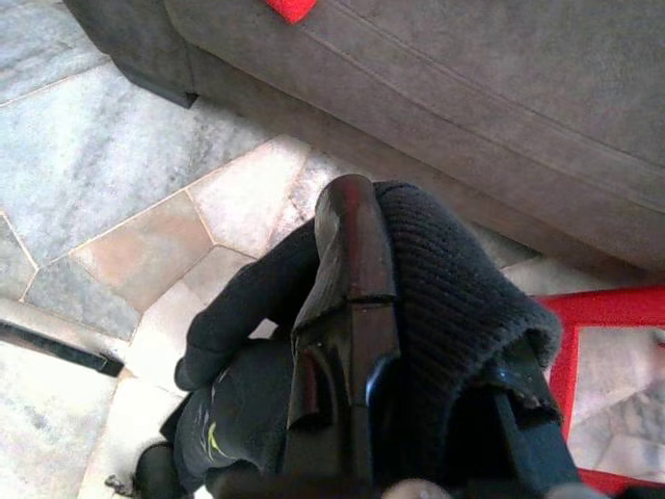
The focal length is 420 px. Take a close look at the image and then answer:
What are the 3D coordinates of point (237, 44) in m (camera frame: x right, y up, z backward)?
(-0.108, 0.224, -0.469)

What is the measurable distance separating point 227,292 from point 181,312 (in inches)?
21.61

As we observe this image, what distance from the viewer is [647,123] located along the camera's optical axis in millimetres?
400

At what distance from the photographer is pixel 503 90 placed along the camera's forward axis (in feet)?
1.325

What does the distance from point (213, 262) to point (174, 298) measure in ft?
0.272

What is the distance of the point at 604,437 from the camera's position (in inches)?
29.55

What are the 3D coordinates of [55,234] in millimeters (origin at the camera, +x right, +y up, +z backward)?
(-438, 17, -660)

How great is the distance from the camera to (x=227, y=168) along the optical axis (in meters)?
0.740

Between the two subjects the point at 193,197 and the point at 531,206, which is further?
the point at 193,197

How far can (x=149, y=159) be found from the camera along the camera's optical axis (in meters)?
0.721

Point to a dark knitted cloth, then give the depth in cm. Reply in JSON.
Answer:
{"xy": [436, 301], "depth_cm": 6.3}

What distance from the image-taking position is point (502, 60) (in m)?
0.390

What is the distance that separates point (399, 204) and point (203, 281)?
0.640 m

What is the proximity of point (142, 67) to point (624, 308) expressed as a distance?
2.586ft

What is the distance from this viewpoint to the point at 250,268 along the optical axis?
150 millimetres

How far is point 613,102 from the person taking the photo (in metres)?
0.396

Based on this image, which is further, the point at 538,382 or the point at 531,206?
the point at 531,206

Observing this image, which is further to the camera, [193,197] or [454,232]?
[193,197]
